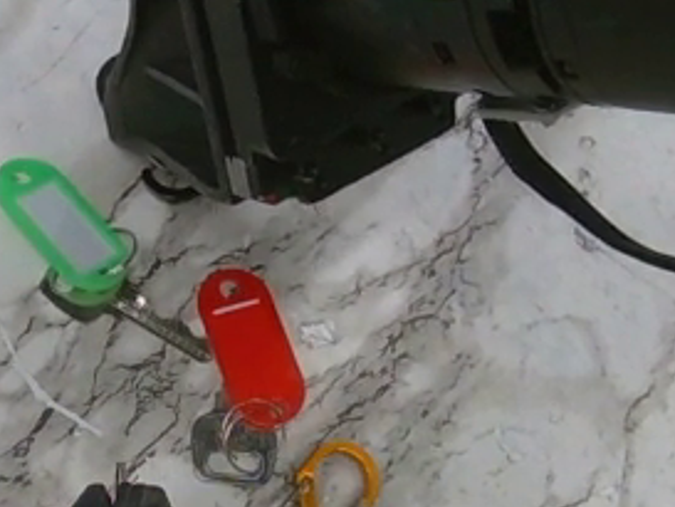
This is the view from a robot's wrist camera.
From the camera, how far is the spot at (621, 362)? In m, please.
0.323
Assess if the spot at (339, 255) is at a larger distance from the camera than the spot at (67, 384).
Yes.
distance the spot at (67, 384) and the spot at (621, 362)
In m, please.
0.174
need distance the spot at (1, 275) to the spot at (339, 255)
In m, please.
0.102
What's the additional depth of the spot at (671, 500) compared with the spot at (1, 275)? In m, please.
0.045
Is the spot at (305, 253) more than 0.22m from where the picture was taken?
Yes.
